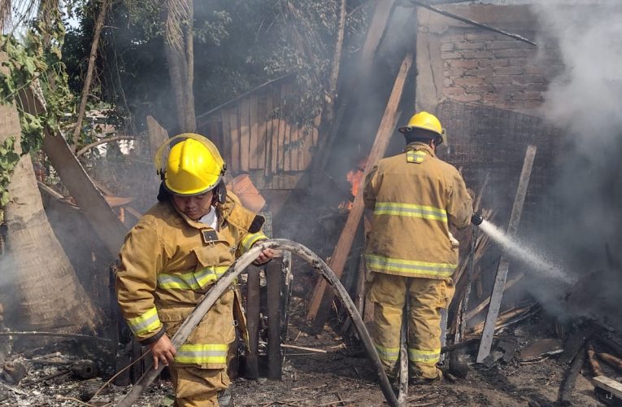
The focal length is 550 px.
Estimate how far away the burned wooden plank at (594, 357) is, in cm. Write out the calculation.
Endpoints: (587, 343), (597, 375)
Actual size ≈ 32.0 cm
Apparent size = sqrt((597 - 587)^2 + (375 - 343)^2) = 34 px
Distance from the camera = focal length * actual size / apparent size = 550 * 32.0 / 34 = 517.6 cm
